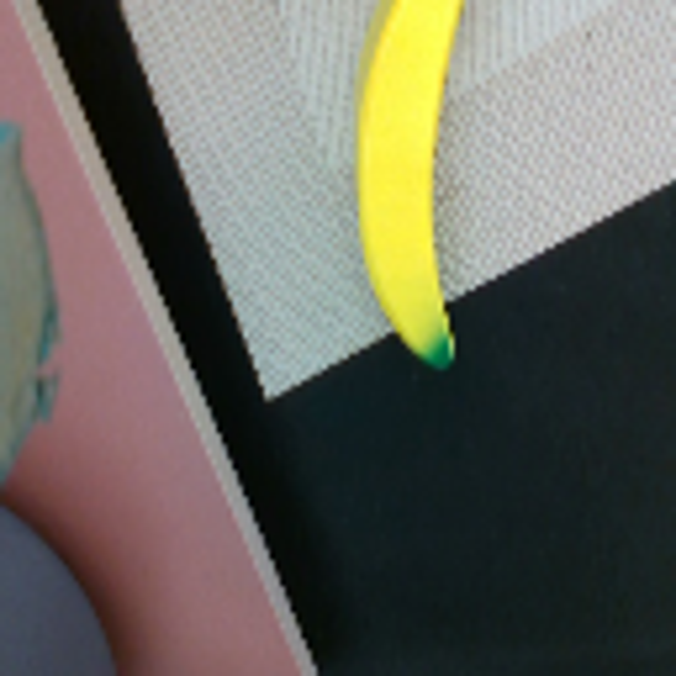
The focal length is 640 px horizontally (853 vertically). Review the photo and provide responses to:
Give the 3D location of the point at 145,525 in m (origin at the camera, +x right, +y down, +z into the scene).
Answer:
(-0.053, 0.037, 0.179)

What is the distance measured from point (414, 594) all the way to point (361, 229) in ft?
0.35

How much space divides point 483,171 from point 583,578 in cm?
11.6

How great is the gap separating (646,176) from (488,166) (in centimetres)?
4.5

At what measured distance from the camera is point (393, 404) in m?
0.21

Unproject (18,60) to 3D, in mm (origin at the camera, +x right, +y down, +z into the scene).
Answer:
(-73, -49, 149)

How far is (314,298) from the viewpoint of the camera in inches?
7.84

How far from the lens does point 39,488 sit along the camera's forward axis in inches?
6.96

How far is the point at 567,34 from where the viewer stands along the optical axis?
175 millimetres

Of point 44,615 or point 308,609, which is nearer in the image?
point 44,615

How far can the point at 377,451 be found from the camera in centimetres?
21.5

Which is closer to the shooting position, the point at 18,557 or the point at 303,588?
the point at 18,557

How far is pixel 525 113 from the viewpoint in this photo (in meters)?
0.18

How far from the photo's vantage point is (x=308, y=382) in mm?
208

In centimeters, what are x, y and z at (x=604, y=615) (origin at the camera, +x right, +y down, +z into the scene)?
(9.5, 7.2, 23.1)

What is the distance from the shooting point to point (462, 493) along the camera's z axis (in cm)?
21.9

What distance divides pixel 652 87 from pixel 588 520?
0.11 metres

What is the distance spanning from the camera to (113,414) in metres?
0.17

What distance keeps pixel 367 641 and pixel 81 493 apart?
11.3cm

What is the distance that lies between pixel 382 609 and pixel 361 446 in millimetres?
51
